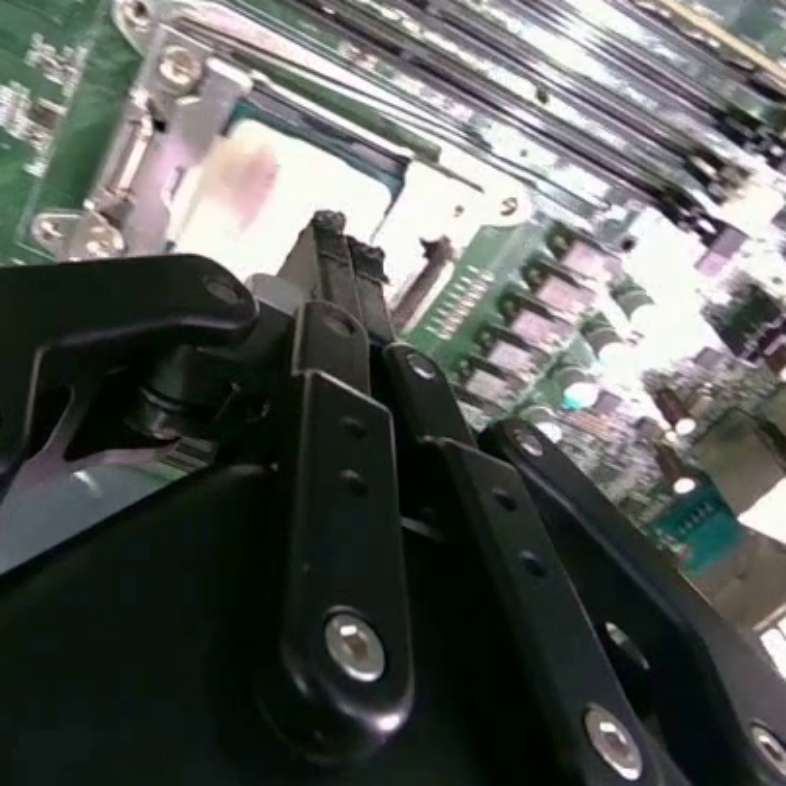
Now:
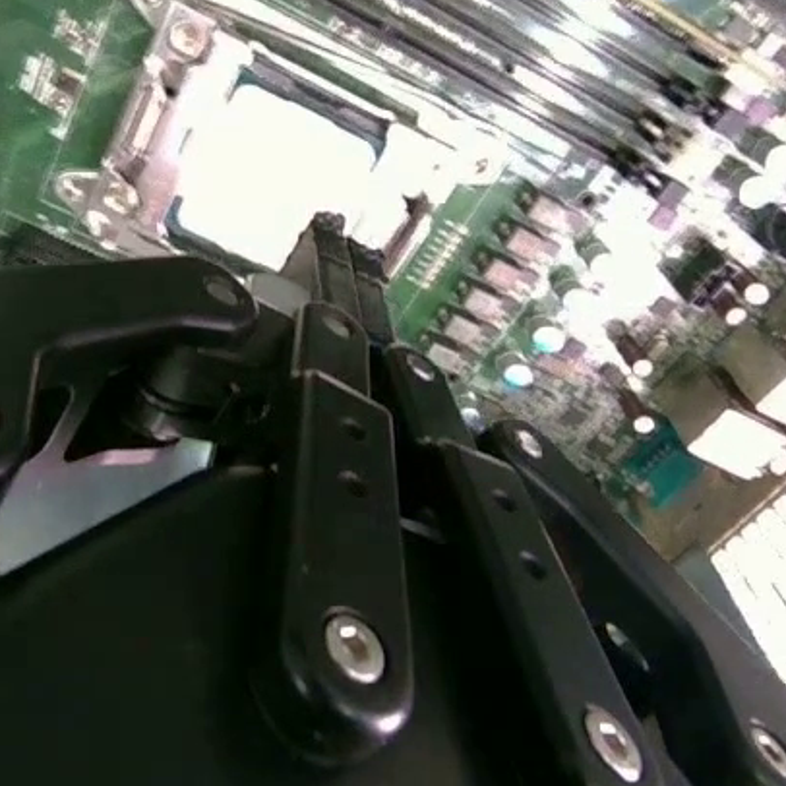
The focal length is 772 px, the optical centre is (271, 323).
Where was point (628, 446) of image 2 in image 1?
[664, 505]
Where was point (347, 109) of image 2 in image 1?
[360, 145]
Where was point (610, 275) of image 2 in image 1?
[650, 325]
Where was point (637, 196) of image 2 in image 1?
[685, 241]
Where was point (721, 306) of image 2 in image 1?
[775, 362]
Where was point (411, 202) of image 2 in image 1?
[430, 246]
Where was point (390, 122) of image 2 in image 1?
[408, 160]
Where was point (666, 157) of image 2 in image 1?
[721, 200]
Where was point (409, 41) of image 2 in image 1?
[431, 70]
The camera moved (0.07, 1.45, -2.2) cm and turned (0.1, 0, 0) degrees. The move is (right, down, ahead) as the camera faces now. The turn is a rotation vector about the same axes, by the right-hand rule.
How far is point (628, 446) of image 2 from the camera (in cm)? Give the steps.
Same point in image 1: (664, 505)
Lens distortion: small
With the camera's turn undone = (664, 505) rotated by (-0.1, 0, 0) degrees = (664, 506)
Parallax in y = 506 − 446 = 60 px
Pixels from centre = 506 − 323 = 183 px
Depth = (focal length × move down − pixels from centre × move ahead) ÷ parallax = (772 × 1.45 − 183 × (-2.2)) ÷ 60 = (1119.4 − (-402.6)) ÷ 60 = 1522 ÷ 60 = 25.4 cm
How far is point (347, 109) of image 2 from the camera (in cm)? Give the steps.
Same point in image 1: (360, 145)
Lens distortion: small
With the camera's turn undone = (360, 145) rotated by (-0.1, 0, 0) degrees = (360, 146)
Parallax in y = 146 − 109 = 37 px
Pixels from centre = 146 − 323 = -177 px
Depth = (focal length × move down − pixels from centre × move ahead) ÷ parallax = (772 × 1.45 − (-177) × (-2.2)) ÷ 37 = (1119.4 − 389.4) ÷ 37 = 730 ÷ 37 = 19.7 cm
